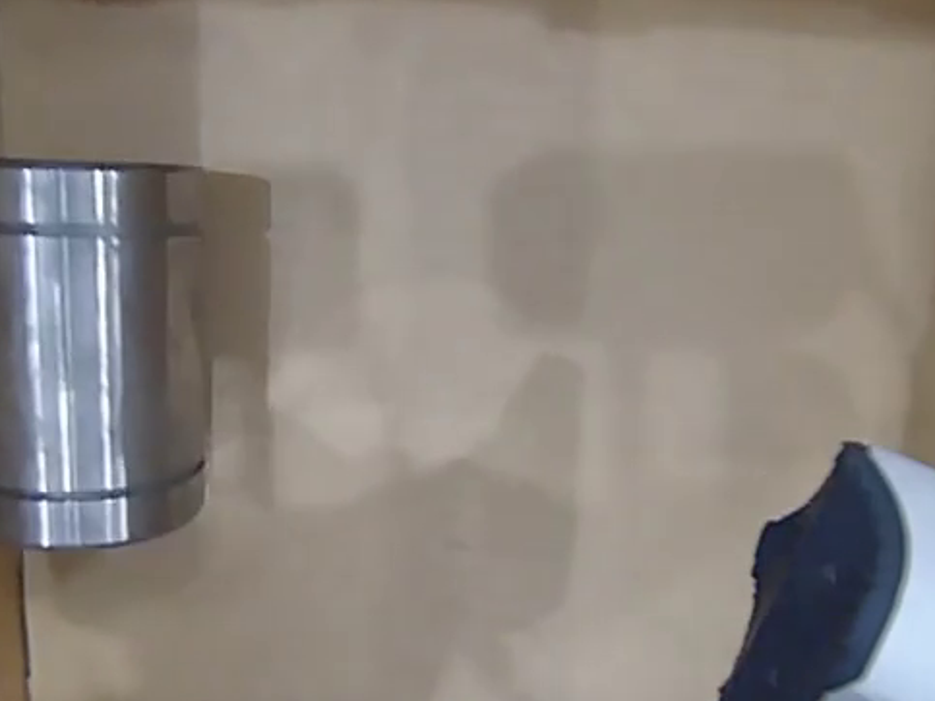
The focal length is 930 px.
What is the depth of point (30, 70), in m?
0.193
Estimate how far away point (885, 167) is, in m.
0.186
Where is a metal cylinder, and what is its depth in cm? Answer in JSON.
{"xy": [62, 275], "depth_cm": 16.0}
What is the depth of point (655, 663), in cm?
22.4
